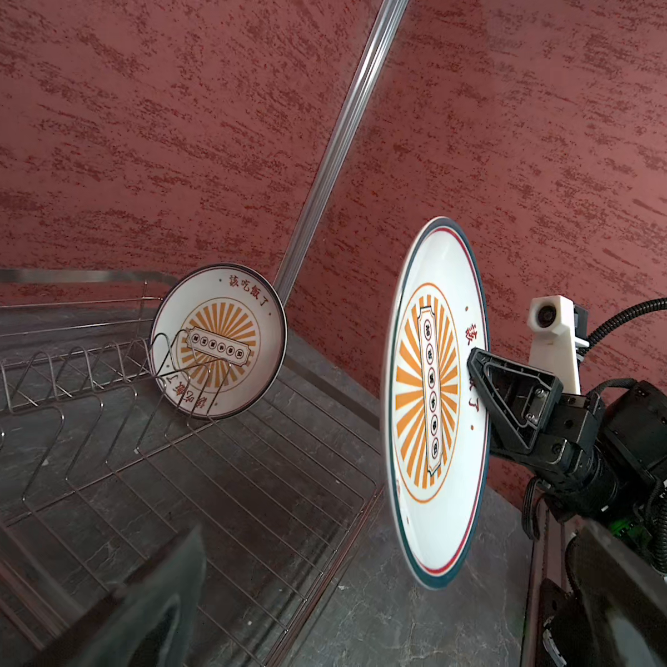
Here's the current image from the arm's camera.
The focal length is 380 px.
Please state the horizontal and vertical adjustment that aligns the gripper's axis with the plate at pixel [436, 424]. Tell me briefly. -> It's 1.1 in to the right and 2.1 in down.
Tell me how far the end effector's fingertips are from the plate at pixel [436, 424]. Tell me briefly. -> 4.8 in from the fingertips.
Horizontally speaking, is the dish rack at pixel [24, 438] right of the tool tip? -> No
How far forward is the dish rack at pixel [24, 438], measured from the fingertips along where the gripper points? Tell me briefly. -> Looks like 8.1 in.
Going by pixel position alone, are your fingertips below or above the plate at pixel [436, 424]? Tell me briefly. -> The fingertips appear below the plate at pixel [436, 424] in the picture.
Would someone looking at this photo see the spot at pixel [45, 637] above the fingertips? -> No.
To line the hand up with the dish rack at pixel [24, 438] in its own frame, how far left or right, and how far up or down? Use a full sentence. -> Move the gripper 13.0 in to the left and 5.8 in down.
